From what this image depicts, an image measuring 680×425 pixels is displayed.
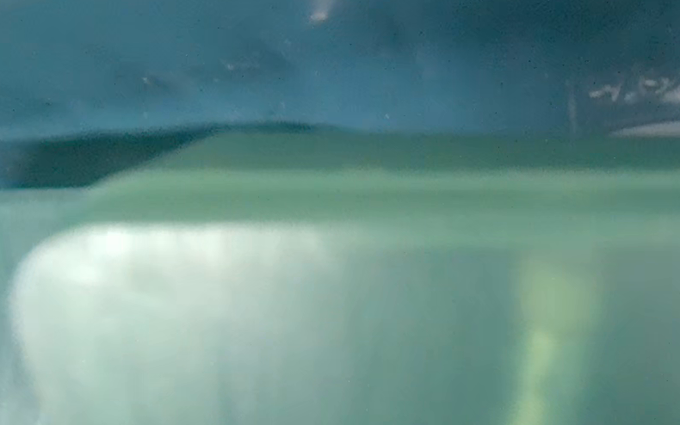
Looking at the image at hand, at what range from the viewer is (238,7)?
8.5 centimetres

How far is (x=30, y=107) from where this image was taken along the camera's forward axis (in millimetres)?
115

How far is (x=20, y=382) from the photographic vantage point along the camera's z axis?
117 mm

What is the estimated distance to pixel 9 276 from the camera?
118mm

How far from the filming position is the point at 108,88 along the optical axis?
10.9cm

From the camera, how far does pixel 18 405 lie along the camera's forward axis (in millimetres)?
118

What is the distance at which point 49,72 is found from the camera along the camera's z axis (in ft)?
0.338

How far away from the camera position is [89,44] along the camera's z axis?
0.310ft
